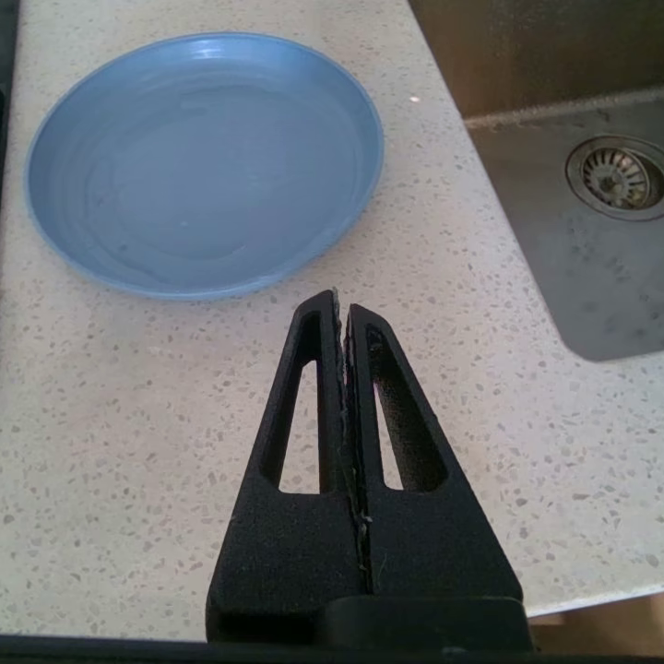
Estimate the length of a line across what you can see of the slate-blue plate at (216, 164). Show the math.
True size ≈ 19.7 cm
Edges: (25, 192), (382, 141)
Size in the image = √((382 − 25)² + (192 − 141)²) = 361 px
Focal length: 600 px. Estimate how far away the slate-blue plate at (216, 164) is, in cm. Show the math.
Depth = focal length × true size / size in the image = 600 × 19.7 / 361 = 32.7 cm
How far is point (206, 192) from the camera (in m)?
0.347
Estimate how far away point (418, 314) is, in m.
0.304
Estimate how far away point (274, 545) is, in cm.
7.9
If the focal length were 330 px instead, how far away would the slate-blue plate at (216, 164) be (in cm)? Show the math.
Depth = focal length × true size / size in the image = 330 × 19.7 / 361 = 18.0 cm
